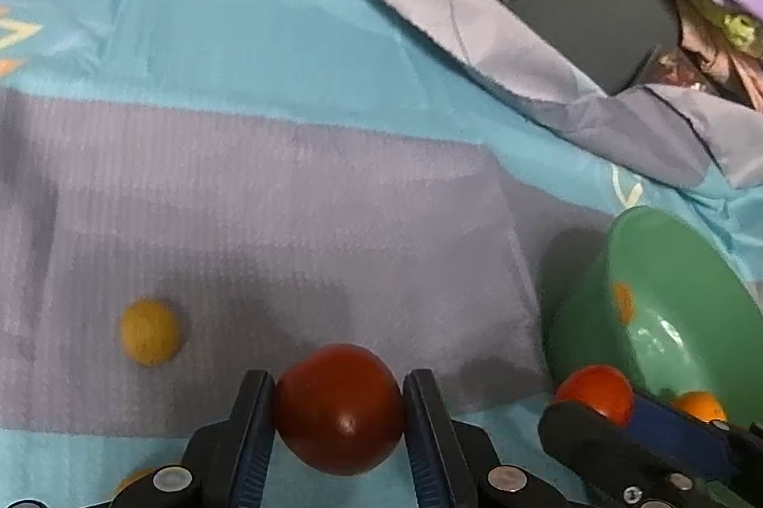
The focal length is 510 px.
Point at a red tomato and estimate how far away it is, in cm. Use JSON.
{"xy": [338, 407], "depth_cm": 10.7}
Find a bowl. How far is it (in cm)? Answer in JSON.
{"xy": [716, 289], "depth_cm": 29.8}
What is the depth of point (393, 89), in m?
0.379
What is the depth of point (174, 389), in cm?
19.7
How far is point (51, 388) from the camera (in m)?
0.176
